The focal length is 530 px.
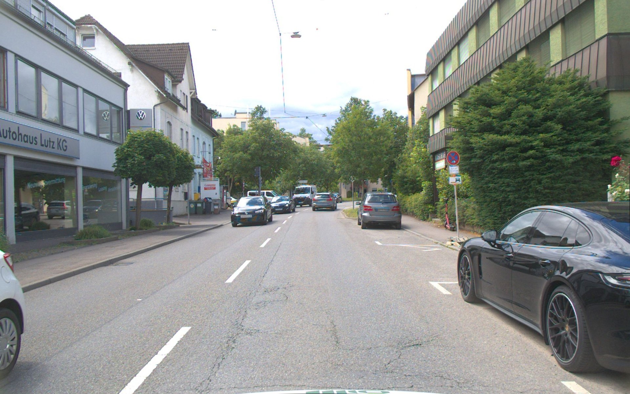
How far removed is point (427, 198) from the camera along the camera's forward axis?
2737 cm

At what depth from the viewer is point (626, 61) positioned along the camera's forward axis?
15026mm

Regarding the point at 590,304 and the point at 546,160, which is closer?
the point at 590,304

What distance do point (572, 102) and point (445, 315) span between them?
1014 centimetres

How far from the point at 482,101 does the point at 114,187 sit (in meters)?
19.9

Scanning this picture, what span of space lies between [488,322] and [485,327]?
0.12 meters

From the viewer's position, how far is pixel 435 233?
19143mm

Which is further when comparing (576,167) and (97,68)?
(97,68)

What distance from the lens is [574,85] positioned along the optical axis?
49.7 ft

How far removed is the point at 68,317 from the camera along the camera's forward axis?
680 cm

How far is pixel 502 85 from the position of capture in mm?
15894

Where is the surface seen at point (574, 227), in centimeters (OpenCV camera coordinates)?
(248, 32, 516)

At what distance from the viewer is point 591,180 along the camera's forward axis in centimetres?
1482

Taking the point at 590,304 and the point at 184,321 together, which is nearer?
the point at 590,304

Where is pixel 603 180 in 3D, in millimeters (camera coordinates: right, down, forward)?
(7967, -364, 14867)

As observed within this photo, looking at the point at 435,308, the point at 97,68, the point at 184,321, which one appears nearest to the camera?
the point at 184,321

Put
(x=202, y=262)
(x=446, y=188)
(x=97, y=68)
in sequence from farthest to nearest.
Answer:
1. (x=97, y=68)
2. (x=446, y=188)
3. (x=202, y=262)

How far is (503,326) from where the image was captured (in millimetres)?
5959

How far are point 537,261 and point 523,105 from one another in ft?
33.7

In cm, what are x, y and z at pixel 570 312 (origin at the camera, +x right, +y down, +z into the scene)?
(224, 101, 474)

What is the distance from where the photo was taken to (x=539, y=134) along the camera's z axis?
14.5m

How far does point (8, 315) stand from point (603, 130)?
15.2 m

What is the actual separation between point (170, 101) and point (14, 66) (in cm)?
2023
